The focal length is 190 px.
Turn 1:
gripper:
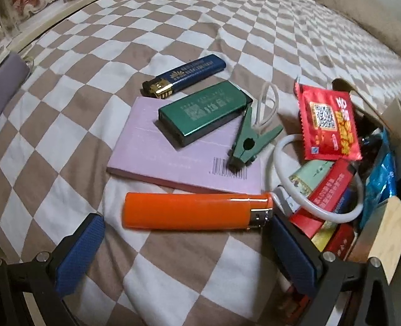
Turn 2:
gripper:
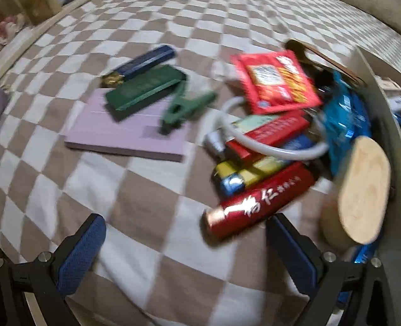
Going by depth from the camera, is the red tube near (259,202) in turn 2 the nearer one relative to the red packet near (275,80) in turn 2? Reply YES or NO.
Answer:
YES
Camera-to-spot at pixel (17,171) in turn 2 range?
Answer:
11.7 cm
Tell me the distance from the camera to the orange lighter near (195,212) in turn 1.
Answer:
9.6 cm
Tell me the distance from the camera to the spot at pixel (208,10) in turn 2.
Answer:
26.5 cm
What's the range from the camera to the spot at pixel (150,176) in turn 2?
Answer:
11.9 cm
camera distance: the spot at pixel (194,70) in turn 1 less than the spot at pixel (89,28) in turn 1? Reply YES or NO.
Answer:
YES
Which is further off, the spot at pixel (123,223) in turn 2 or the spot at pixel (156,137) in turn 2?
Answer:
the spot at pixel (156,137) in turn 2
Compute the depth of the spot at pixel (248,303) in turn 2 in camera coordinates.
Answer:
8.8 cm
